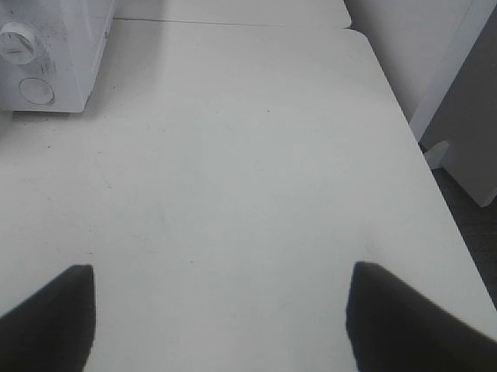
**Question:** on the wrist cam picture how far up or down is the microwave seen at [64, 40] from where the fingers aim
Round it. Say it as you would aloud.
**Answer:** up: four centimetres

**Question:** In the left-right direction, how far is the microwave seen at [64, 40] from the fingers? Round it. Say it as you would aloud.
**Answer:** left: fifteen centimetres

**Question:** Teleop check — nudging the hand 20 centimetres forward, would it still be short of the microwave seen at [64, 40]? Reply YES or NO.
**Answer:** YES

